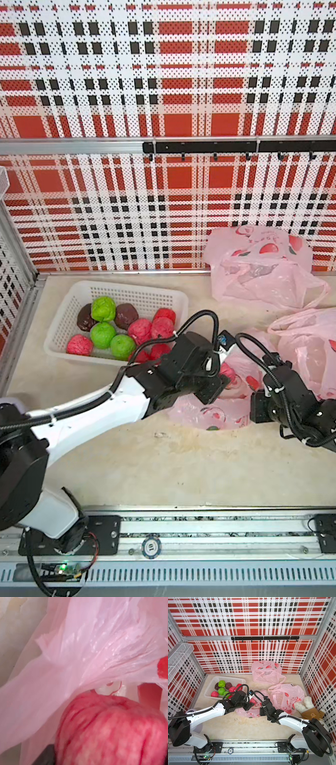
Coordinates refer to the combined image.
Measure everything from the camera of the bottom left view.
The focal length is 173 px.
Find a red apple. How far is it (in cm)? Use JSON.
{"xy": [111, 717], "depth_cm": 7.6}
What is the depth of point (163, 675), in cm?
14.7
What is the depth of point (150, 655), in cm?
13.5
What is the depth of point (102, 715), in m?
0.077
